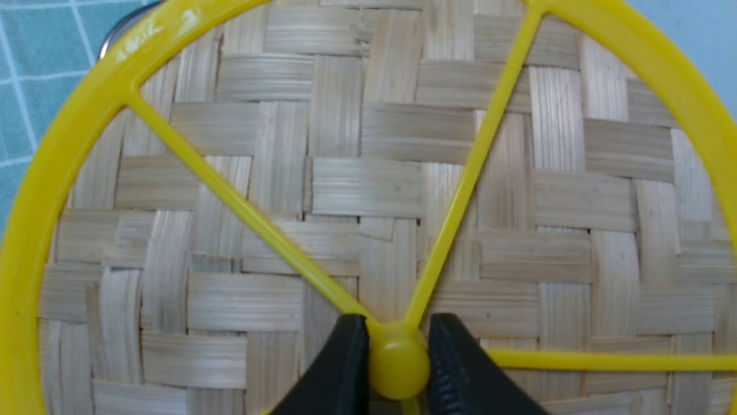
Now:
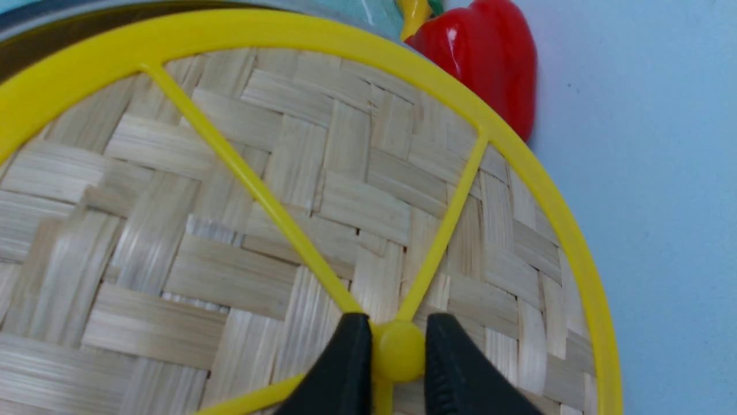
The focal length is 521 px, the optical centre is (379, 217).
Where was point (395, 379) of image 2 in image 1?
moved
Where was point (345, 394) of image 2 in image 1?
on the gripper
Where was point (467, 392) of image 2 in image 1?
on the gripper
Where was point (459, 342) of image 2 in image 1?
on the gripper
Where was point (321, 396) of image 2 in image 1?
on the gripper
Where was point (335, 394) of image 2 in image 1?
on the gripper
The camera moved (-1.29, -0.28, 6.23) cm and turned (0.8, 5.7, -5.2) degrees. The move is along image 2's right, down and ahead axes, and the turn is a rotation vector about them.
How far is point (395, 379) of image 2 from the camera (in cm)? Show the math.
In image 1: it moved, so can't triangulate
Depth ≈ 10.5 cm
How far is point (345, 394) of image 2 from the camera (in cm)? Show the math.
In image 1: it moves with the camera, so can't triangulate
Depth ≈ 8.1 cm
